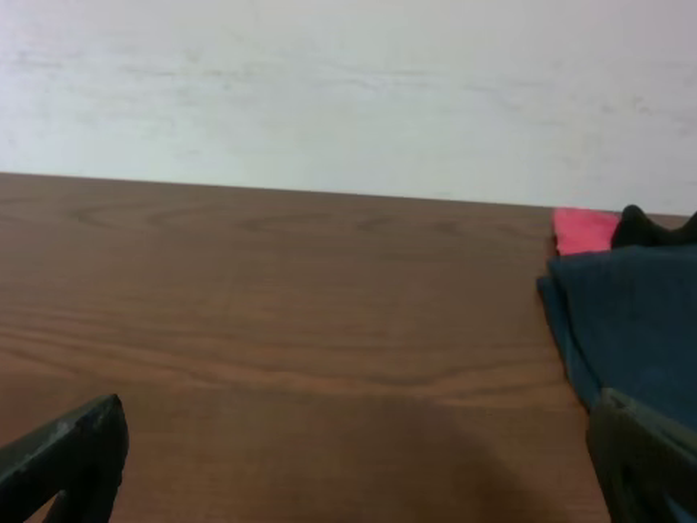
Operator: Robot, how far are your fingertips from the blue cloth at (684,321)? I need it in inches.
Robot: It's 13.4 in.
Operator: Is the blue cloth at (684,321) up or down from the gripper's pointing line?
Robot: Move down.
